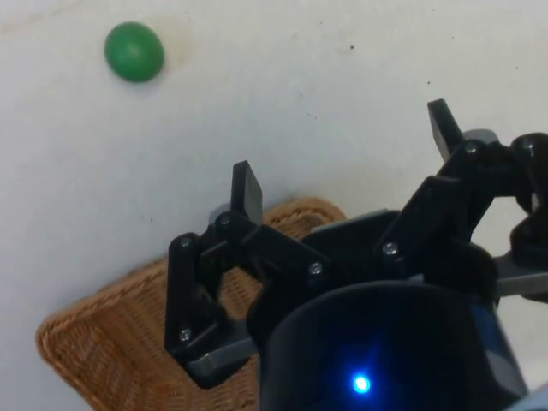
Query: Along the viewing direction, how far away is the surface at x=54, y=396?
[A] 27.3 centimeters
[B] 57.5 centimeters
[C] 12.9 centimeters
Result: [B] 57.5 centimeters
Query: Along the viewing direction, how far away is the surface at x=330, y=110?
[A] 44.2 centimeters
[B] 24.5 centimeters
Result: [A] 44.2 centimeters
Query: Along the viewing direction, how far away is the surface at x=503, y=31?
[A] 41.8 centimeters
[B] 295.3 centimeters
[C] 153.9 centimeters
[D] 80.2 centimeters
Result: [A] 41.8 centimeters
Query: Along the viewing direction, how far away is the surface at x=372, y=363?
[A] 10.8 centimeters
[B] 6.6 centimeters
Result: [A] 10.8 centimeters
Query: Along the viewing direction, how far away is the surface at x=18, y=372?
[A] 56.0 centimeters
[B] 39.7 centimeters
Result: [A] 56.0 centimeters
